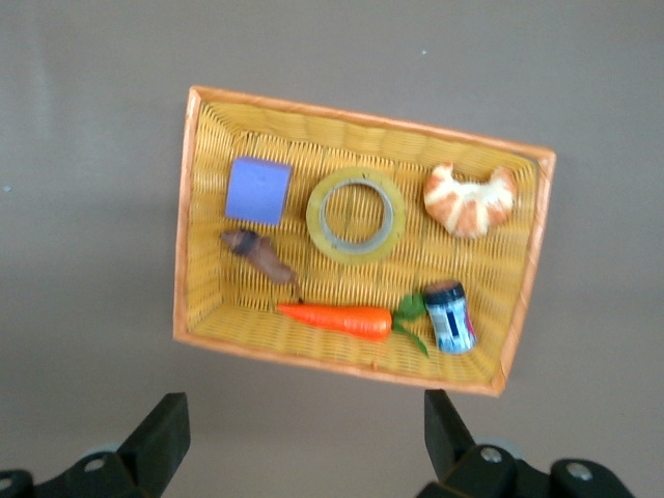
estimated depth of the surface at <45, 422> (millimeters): 549
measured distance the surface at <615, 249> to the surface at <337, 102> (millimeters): 390
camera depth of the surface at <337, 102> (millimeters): 477
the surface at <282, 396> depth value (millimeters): 537
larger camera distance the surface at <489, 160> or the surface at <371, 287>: surface at <371, 287>
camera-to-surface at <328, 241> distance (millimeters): 454
